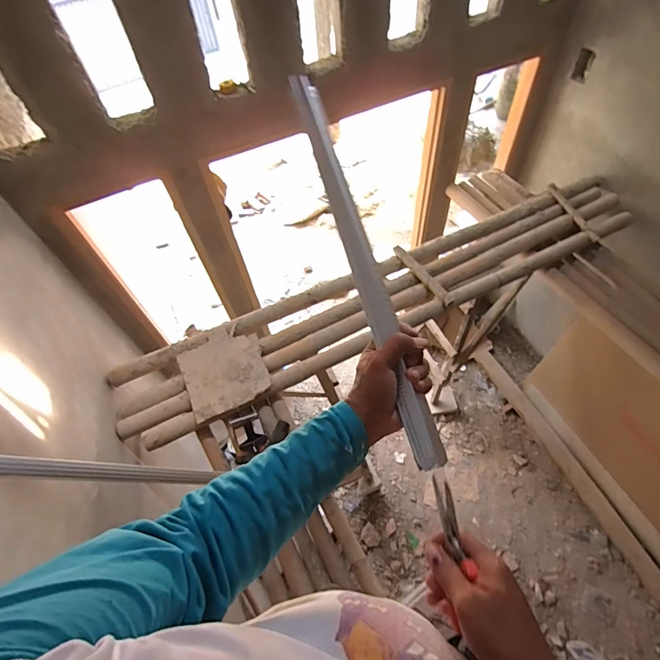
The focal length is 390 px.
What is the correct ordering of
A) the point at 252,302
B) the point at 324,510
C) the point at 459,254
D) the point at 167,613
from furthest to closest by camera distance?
1. the point at 252,302
2. the point at 459,254
3. the point at 324,510
4. the point at 167,613

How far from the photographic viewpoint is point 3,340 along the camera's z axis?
1166mm

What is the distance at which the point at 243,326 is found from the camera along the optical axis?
72.63 inches

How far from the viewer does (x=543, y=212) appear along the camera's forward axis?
218.5 cm

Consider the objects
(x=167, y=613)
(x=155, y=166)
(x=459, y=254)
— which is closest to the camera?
(x=167, y=613)

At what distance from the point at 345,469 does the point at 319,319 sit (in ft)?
4.719

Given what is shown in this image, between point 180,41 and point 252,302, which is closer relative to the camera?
point 180,41

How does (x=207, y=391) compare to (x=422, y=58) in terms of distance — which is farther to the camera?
(x=422, y=58)

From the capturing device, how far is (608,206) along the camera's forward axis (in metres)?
2.214

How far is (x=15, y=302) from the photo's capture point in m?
1.360

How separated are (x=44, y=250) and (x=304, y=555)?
170.1 centimetres

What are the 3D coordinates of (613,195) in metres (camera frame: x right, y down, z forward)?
(1.626, -0.771, 2.226)

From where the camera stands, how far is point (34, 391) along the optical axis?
1.185 m

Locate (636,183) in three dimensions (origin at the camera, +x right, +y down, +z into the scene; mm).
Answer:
(1749, -839, 2215)

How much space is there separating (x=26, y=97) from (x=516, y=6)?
8.011 ft

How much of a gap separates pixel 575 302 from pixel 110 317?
2.441 metres

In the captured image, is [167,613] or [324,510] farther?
[324,510]

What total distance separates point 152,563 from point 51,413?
1161 millimetres

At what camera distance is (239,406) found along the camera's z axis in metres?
1.613

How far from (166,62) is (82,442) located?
1490 mm

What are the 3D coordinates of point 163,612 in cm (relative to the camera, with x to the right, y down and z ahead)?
(-11.8, 20.1, 27.6)

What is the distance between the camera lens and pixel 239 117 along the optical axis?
69.34 inches

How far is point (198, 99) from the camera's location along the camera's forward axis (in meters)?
1.615
